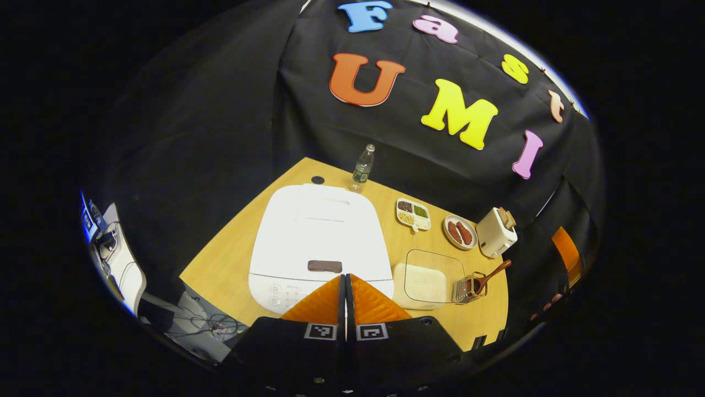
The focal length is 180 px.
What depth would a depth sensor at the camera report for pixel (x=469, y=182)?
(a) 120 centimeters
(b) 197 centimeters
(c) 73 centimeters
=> c
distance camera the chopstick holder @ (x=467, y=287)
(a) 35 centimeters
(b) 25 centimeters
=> a
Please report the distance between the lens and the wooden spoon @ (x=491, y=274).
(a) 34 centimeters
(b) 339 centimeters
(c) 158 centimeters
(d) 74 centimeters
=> a
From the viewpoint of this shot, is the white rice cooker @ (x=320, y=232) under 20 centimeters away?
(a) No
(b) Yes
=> a
